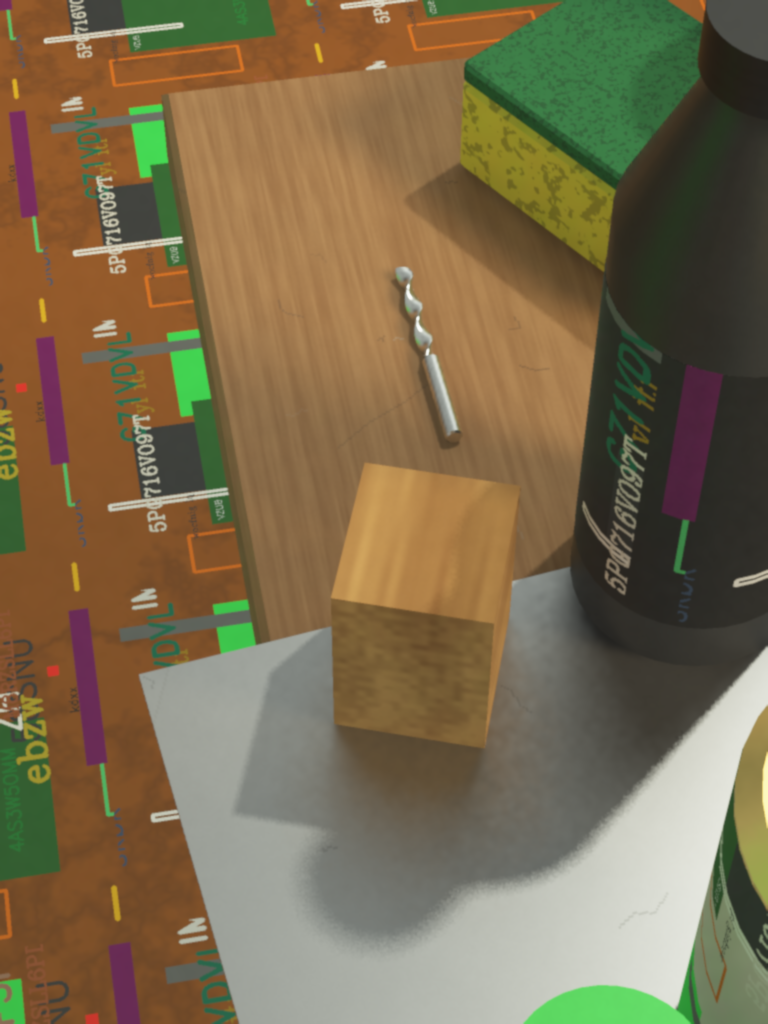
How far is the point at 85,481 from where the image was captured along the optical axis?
1314 mm

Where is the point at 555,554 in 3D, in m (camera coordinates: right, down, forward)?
(0.041, 0.010, 0.527)

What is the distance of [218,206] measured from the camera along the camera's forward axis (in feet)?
1.965

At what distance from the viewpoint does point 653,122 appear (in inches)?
22.28

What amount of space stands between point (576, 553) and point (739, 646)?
4.3 centimetres

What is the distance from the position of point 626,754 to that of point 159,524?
82.7 cm

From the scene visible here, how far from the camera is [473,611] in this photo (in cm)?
45.5

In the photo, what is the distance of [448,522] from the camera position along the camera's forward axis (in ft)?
1.538

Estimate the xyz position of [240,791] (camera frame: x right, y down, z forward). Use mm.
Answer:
(-31, 61, 484)

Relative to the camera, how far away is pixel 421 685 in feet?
1.561

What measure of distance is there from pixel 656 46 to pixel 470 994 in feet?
0.864

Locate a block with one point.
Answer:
(423, 604)

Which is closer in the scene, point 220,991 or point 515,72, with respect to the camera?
point 515,72

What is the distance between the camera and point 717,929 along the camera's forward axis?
37.9 cm

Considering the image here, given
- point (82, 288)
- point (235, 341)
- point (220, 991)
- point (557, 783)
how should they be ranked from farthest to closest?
point (82, 288) → point (220, 991) → point (235, 341) → point (557, 783)

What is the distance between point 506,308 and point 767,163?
18.2 centimetres

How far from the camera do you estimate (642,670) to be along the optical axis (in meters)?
0.504

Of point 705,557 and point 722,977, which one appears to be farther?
point 705,557
